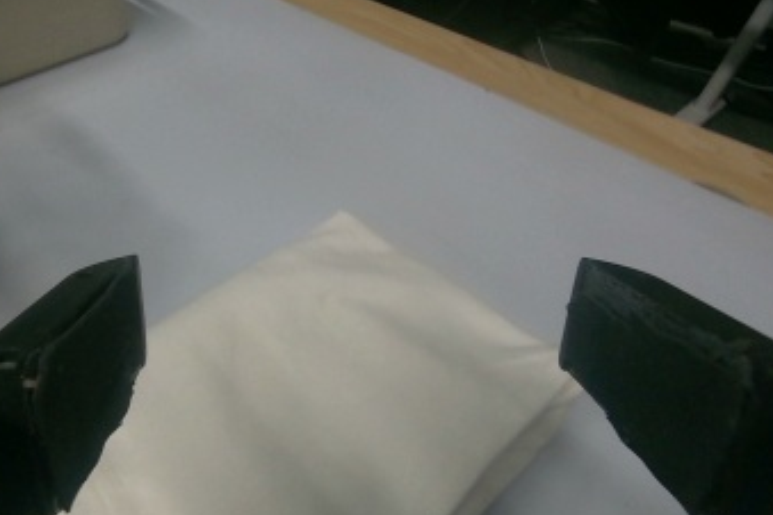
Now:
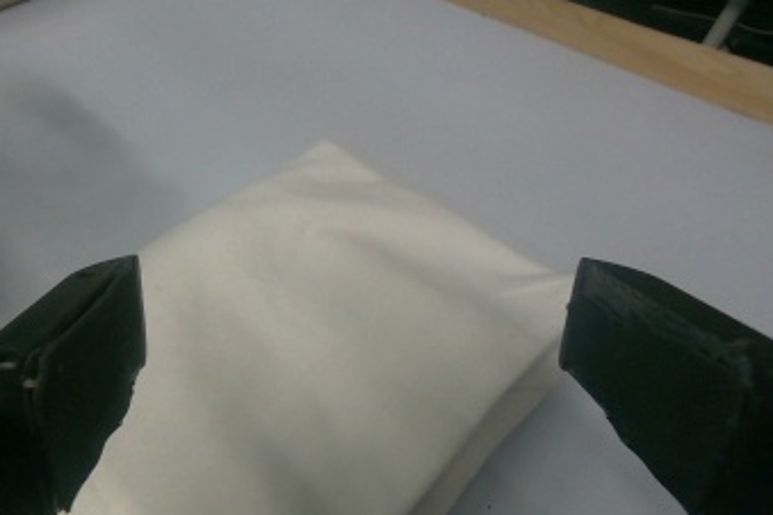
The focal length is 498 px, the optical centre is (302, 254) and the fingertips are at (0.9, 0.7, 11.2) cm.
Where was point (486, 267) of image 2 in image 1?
[486, 338]
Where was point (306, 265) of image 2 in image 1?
[327, 331]
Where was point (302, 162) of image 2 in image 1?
[320, 232]
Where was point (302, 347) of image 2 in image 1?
[323, 406]
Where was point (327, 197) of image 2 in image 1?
[344, 267]
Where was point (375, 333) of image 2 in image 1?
[387, 396]
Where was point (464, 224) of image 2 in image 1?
[467, 296]
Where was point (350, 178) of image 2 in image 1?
[364, 249]
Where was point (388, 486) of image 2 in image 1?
out of view
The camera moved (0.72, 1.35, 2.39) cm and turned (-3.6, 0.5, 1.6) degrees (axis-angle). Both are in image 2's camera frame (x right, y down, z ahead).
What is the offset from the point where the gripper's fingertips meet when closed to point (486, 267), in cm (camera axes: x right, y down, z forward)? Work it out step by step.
Match in image 1: (486, 338)
Lens distortion: small
Corrected for the turn = (486, 338) rotated by (3.6, -0.5, -1.6) degrees = (481, 301)
Shift in y = 301 - 267 = 34 px
Pixels from centre = 301 - 254 = 47 px
Depth = (focal length * move down - pixels from centre * move ahead) / shift = (498 * 1.35 - 47 * 2.39) / 34 = (672.3 - 112.33) / 34 = 559.97 / 34 = 16.5 cm
Right of the camera = (x - centre x) * depth / focal length = (486 - 302) * 16.5 / 498 = 6.1 cm
Down from the camera = (y - centre y) * depth / focal length = (267 - 254) * 16.5 / 498 = 0.4 cm
Offset = (right, down, depth) - fingertips = (6.1, 0.4, 16.5) - (0.9, 0.7, 11.2) = (5.2, -0.3, 5.3) cm
Would the fingertips close on that exact spot? no
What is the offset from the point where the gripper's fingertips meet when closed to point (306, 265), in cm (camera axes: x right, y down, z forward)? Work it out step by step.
Match in image 1: (327, 331)
Lens distortion: small
Corrected for the turn = (327, 331) rotated by (3.6, -0.5, -1.6) degrees = (324, 299)
Shift in y = 299 - 265 = 34 px
Pixels from centre = 299 - 254 = 45 px
Depth = (focal length * move down - pixels from centre * move ahead) / shift = (498 * 1.35 - 45 * 2.39) / 34 = (672.3 - 107.55) / 34 = 564.75 / 34 = 16.6 cm
Right of the camera = (x - centre x) * depth / focal length = (306 - 302) * 16.6 / 498 = 0.1 cm
Down from the camera = (y - centre y) * depth / focal length = (265 - 254) * 16.6 / 498 = 0.4 cm
Offset = (right, down, depth) - fingertips = (0.1, 0.4, 16.6) - (0.9, 0.7, 11.2) = (-0.8, -0.3, 5.4) cm
Would the fingertips close on that exact spot? no
